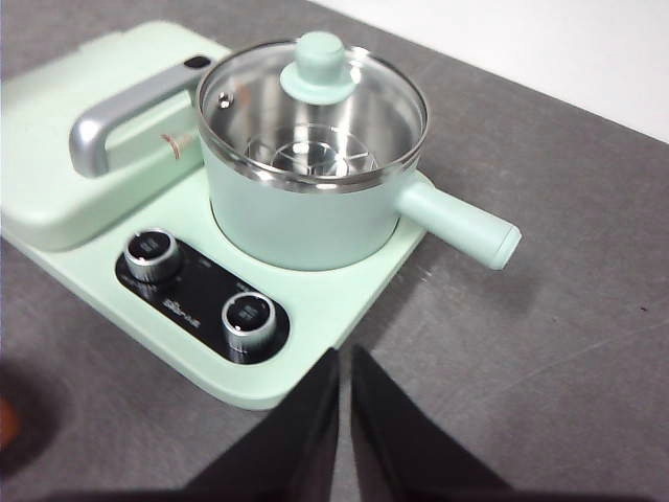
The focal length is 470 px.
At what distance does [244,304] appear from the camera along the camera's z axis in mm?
294

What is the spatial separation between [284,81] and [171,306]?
16.4 centimetres

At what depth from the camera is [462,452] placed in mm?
76

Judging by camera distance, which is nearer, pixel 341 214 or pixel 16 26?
pixel 341 214

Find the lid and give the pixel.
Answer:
(314,100)

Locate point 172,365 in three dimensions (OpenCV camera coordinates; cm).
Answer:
(-10.7, 7.3, 29.8)

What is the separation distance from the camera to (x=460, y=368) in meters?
0.366

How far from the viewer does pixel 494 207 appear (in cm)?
48.7

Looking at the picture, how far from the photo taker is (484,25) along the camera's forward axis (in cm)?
63.4

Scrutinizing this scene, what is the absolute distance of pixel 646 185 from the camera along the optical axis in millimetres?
539

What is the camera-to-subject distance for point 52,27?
1.996ft

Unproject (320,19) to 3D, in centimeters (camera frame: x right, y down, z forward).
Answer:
(-3.4, -34.3, 70.5)

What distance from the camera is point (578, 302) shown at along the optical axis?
420 millimetres

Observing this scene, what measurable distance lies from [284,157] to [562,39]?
436 millimetres

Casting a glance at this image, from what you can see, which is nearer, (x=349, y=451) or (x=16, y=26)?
(x=349, y=451)

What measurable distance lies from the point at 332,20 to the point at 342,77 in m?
0.466

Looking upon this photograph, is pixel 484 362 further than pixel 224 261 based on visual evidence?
Yes

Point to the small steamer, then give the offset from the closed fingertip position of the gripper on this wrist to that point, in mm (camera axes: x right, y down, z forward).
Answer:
(309, 214), offset (-22, -51, 171)

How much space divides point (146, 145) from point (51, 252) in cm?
10.0
